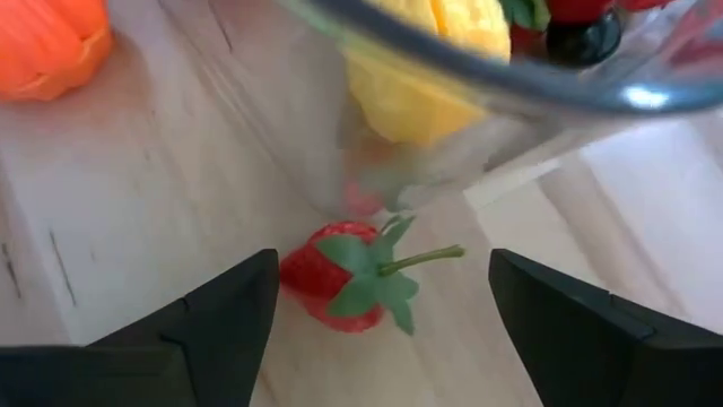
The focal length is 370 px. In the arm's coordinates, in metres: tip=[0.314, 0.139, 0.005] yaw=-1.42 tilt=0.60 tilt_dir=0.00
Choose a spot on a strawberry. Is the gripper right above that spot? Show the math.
Strawberry: pixel (337, 278)
Going straight down, the gripper lands at: (396, 266)
Error right in the picture: about -0.018 m
Error up in the picture: about -0.004 m
Picture right, in the arm's axes = (cos(yaw), sin(yaw)) = (cos(-1.42), sin(-1.42)) = (0.150, -0.989)
Picture up, in the arm's axes = (-sin(yaw), cos(yaw)) = (0.989, 0.150)
Move = error right * picture right + error up * picture up = -0.018 * (0.150, -0.989) + (-0.004) * (0.989, 0.150) = (-0.007, 0.017) m
New position = tip + move = (0.314, 0.139) + (-0.007, 0.017) = (0.307, 0.156) m
Distance to move = sqrt((-0.007)^2 + 0.017^2) = 0.018 m
Lined up (within 0.02 m)? 0.018 < 0.02, so yes
